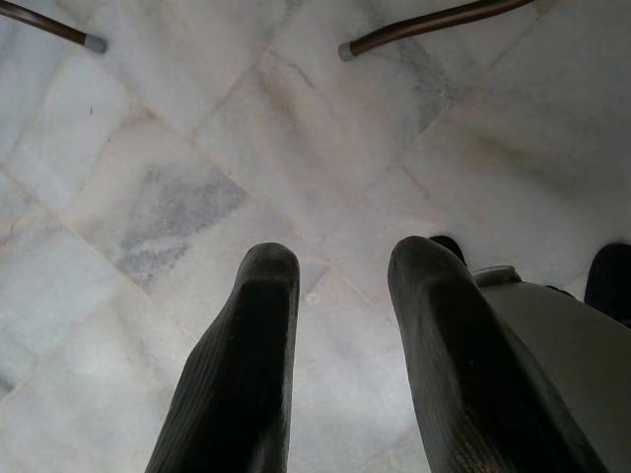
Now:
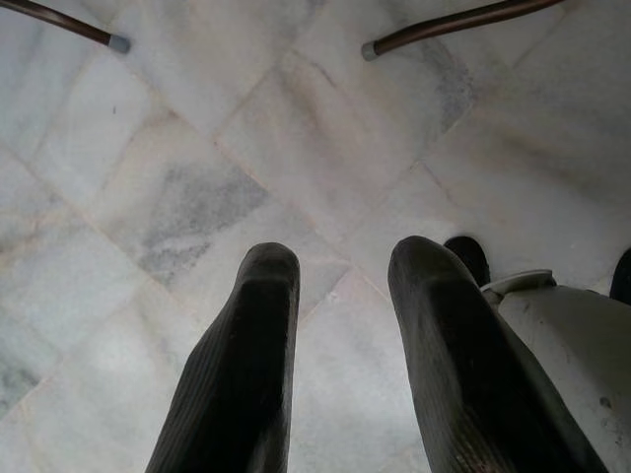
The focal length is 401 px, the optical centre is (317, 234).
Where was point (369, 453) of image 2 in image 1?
[349, 455]
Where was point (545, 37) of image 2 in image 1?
[520, 39]
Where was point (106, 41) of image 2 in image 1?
[82, 41]
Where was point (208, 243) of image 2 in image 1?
[187, 245]
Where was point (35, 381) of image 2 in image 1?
[9, 387]
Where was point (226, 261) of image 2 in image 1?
[205, 263]
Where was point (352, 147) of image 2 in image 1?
[330, 147]
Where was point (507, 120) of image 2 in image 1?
[483, 120]
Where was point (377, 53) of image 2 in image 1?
[354, 54]
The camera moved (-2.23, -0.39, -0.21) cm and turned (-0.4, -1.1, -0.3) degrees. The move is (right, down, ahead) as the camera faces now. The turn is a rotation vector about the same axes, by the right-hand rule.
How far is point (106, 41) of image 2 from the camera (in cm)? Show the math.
In image 1: (82, 41)
Lens distortion: small
Corrected for the turn = (82, 41) rotated by (0.4, 1.1, 0.3) degrees = (92, 38)
Disparity in x = 92 - 106 = -14 px
Pixels from centre = 92 - 317 = -225 px
Depth = (focal length × move right - pixels from centre × move ahead) / disparity = (401 × (-2.23) - (-225) × (-0.21)) / (-14) = (-894.23 - 47.25) / (-14) = -941.48 / (-14) = 67.2 cm
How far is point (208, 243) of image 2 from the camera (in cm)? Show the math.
In image 1: (187, 245)
Lens distortion: small
Corrected for the turn = (187, 245) rotated by (0.4, 1.1, 0.3) degrees = (195, 241)
Disparity in x = 195 - 208 = -13 px
Pixels from centre = 195 - 317 = -122 px
Depth = (focal length × move right - pixels from centre × move ahead) / disparity = (401 × (-2.23) - (-122) × (-0.21)) / (-13) = (-894.23 - 25.62) / (-13) = -919.85 / (-13) = 70.8 cm
